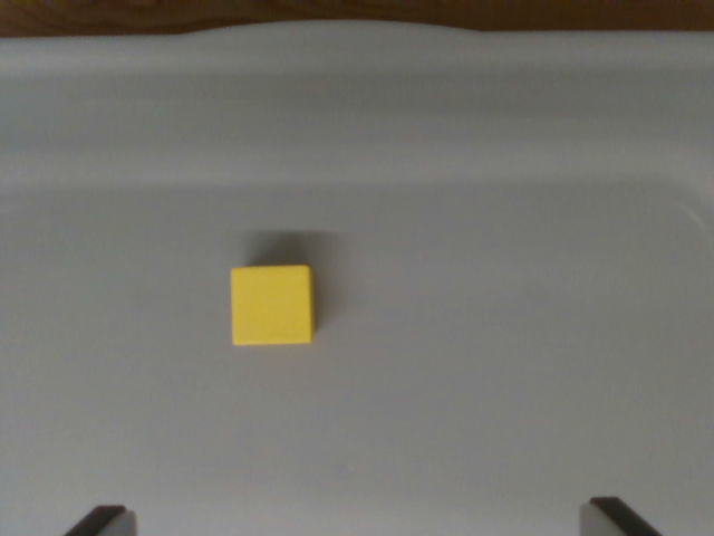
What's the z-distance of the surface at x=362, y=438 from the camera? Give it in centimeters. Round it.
It's 42 cm away.
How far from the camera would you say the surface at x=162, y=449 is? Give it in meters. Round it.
0.42 m, roughly.
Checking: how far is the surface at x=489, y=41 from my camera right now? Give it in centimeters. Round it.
About 30 cm from the camera.
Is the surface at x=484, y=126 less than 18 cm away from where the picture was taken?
no
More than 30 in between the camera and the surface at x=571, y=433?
no
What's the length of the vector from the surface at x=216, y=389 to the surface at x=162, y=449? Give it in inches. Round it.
Approximately 2 in.
